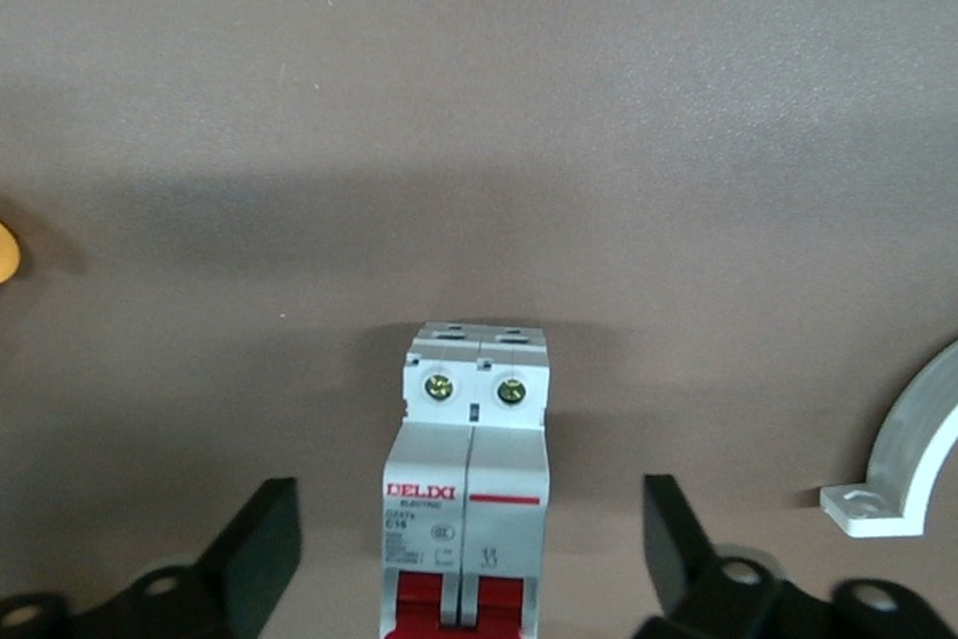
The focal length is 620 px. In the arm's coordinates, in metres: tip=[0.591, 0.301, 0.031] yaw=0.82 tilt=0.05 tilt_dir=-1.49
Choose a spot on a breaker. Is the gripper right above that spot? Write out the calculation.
Breaker: pixel (470, 495)
Spot straight below the gripper: (470, 490)
Gap right in the image ≈ 0.003 m
Gap up in the image ≈ 0.015 m
Image right, in the arm's axes = (cos(yaw), sin(yaw)) = (cos(0.82), sin(0.82)) = (0.682, 0.731)
Image up, in the arm's axes = (-sin(yaw), cos(yaw)) = (-0.731, 0.682)
Move = gap right × image right + gap up × image up = 0.003 × (0.682, 0.731) + 0.015 × (-0.731, 0.682) = (-0.009, 0.012) m
New position = tip + move = (0.591, 0.301) + (-0.009, 0.012) = (0.582, 0.313) m
Distance to move = √((-0.009)² + 0.012²) = 0.015 m
Lined up (within 0.02 m)? 0.015 < 0.02, so yes
